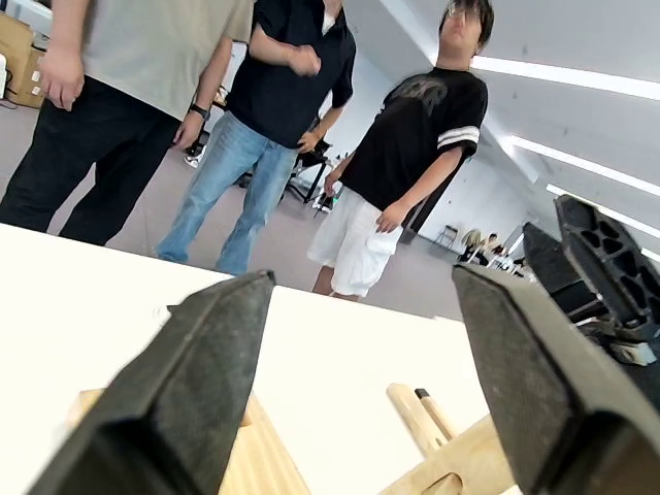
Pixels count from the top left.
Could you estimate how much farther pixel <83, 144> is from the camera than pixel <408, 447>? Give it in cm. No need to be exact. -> ~46 centimetres
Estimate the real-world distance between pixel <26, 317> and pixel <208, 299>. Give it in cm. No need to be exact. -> ~34 centimetres
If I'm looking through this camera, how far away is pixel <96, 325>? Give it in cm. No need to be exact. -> ~32 centimetres
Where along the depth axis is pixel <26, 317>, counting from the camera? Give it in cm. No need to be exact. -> ~29 centimetres
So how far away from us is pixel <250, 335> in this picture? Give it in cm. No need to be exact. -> ~9 centimetres
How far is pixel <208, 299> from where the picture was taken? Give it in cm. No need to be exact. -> ~7 centimetres
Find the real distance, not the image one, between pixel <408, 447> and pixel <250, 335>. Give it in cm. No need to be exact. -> ~39 centimetres
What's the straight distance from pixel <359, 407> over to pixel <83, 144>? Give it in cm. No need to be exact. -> ~101 centimetres
